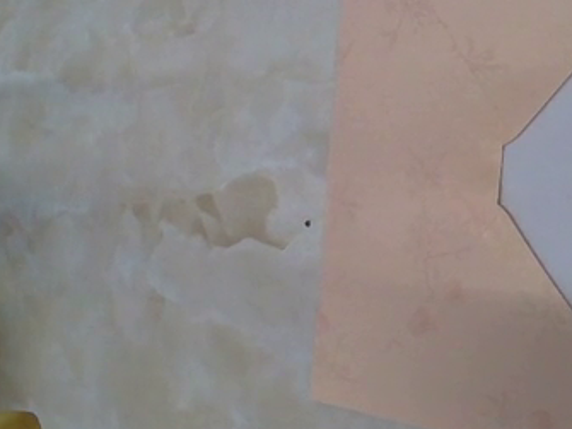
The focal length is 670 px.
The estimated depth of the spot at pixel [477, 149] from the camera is 19.8 cm.
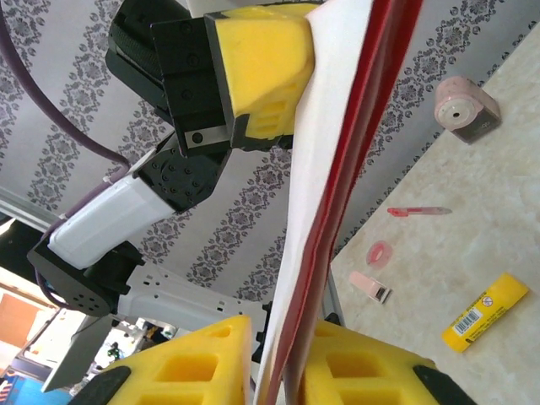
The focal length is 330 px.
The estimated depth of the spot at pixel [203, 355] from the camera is 7.0 cm.
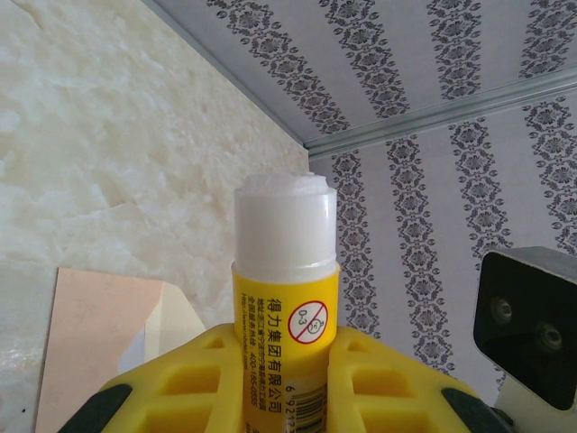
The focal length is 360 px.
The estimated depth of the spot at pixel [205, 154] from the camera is 48.2 cm.
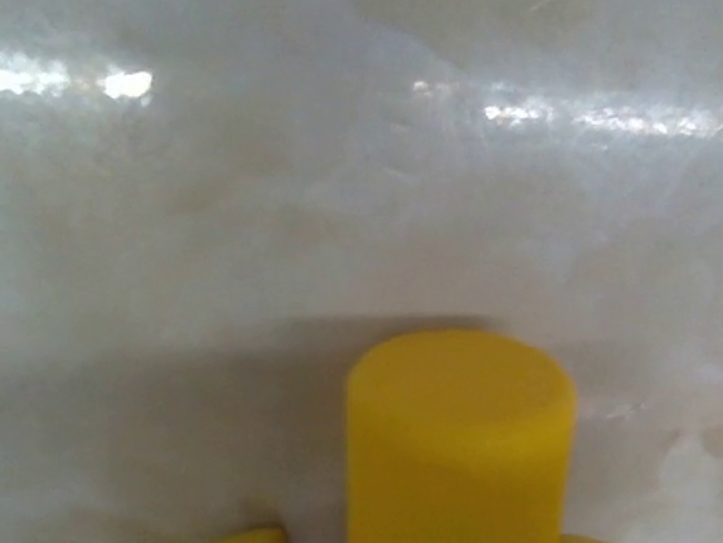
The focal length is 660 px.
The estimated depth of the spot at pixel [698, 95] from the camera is 7.7 cm.
